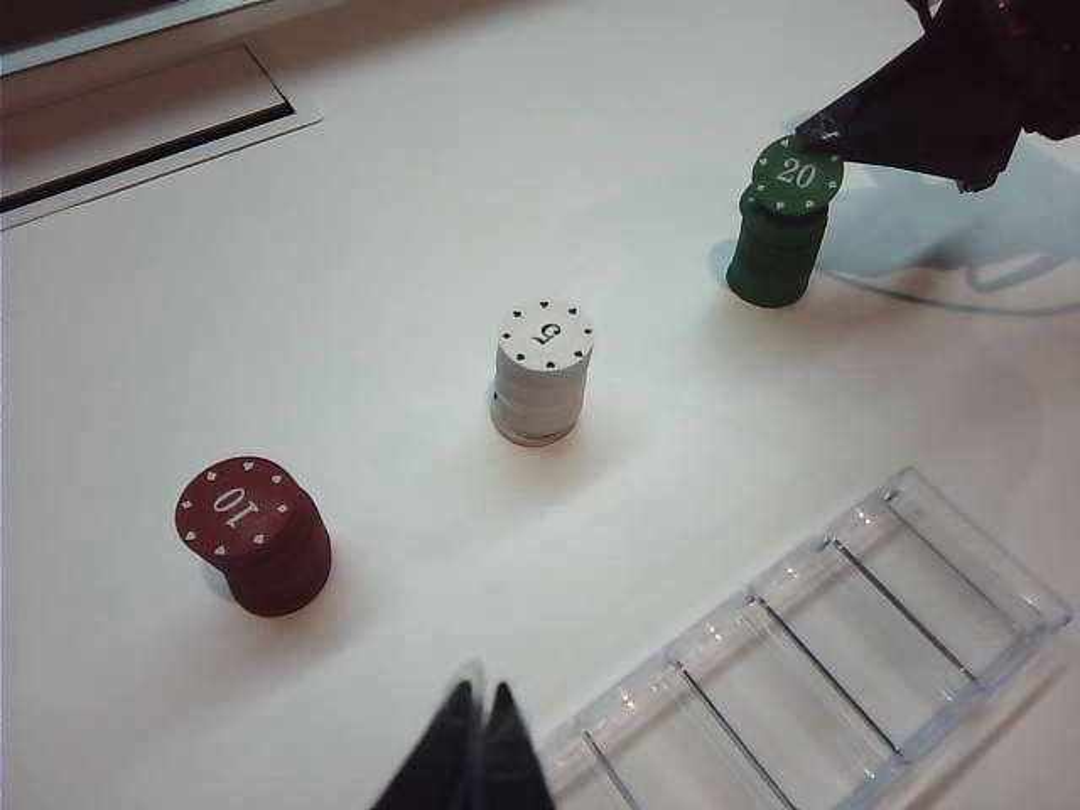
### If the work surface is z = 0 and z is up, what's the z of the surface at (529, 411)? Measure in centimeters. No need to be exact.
Its height is 2 centimeters.

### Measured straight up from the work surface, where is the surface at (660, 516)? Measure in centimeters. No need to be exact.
Its height is 0 centimeters.

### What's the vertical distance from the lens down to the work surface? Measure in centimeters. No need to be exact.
It's 28 centimeters up.

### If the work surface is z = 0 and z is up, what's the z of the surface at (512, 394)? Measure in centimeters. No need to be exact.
It's 3 centimeters up.

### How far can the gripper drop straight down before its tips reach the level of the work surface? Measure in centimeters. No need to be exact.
The tips are 18 centimeters up.

